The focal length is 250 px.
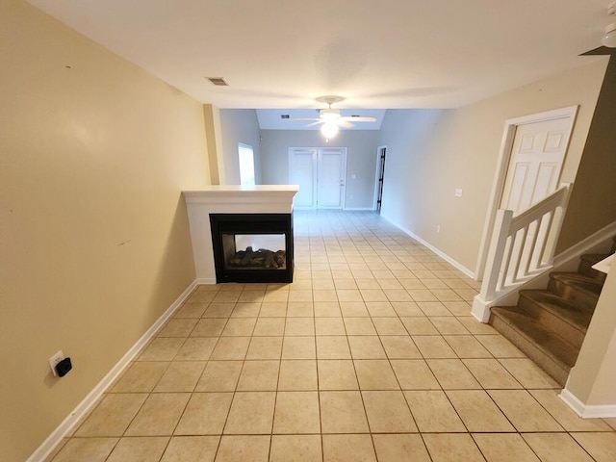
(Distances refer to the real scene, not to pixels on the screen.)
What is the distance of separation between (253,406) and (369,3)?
2369 millimetres

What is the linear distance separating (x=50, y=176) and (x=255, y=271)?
2.17 meters

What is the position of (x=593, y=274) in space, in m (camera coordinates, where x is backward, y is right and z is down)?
(-2.23, 2.57, 0.39)

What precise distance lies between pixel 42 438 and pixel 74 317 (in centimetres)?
60

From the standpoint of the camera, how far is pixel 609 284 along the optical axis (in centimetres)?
140

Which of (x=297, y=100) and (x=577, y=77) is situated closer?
(x=577, y=77)

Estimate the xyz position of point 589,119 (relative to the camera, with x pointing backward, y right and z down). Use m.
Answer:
(-1.96, 2.24, -0.88)

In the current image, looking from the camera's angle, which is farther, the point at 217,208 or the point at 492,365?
the point at 217,208

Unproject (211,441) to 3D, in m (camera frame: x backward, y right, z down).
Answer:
(-1.39, -0.54, 1.18)

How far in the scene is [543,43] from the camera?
1635mm

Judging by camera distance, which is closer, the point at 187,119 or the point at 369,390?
the point at 369,390

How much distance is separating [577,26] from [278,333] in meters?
2.93

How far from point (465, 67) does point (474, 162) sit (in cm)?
162

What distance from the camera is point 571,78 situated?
6.89ft

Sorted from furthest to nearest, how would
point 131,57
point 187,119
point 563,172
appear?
point 187,119 > point 563,172 > point 131,57

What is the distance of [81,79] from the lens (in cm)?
151

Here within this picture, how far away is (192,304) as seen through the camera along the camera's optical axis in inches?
108

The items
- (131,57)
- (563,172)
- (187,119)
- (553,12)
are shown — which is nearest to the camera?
(553,12)

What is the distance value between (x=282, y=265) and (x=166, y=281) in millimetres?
1359

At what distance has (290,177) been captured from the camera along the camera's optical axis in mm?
7852

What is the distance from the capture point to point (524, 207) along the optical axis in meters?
2.69

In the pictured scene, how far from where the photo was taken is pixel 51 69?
52.4 inches

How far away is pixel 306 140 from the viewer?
297 inches
